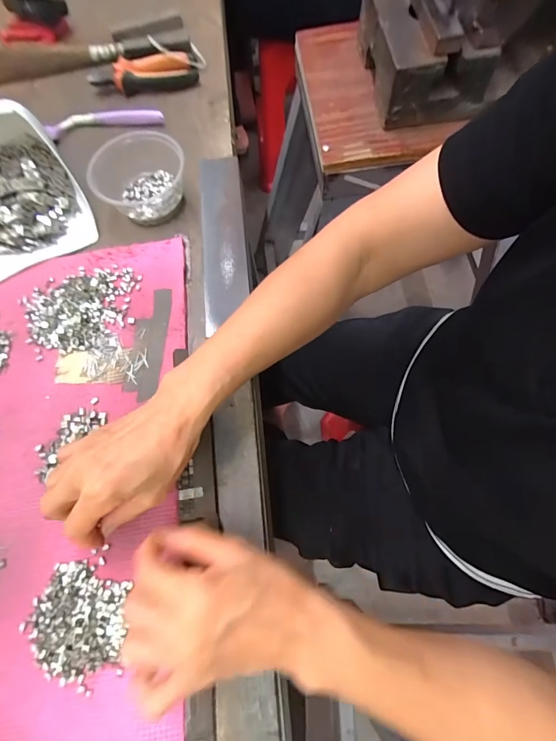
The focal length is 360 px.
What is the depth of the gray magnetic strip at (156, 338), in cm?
37.2
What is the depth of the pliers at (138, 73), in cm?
50.9
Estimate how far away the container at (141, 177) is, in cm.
42.9
